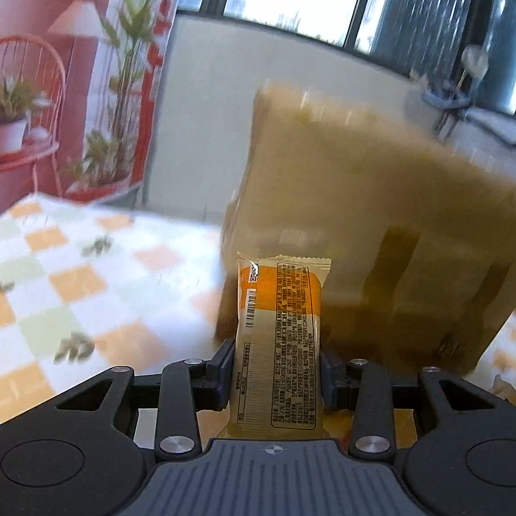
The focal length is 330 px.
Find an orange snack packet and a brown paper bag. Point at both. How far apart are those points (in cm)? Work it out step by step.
Orange snack packet: pixel (278, 323), depth ≈ 13.5 cm
Brown paper bag: pixel (387, 216), depth ≈ 22.5 cm
Gap in the image plane ≈ 10.0 cm
Depth gap = 22.5 - 13.5 = 9.0 cm
Distance = sqrt(gap in the image plane^2 + depth gap^2) = sqrt(10.0^2 + 9.0^2) = 13.5 cm
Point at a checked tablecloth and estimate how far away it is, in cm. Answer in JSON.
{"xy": [41, 288], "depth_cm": 28.4}
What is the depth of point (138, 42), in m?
0.924
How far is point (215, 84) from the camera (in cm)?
135.8
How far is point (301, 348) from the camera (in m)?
0.129
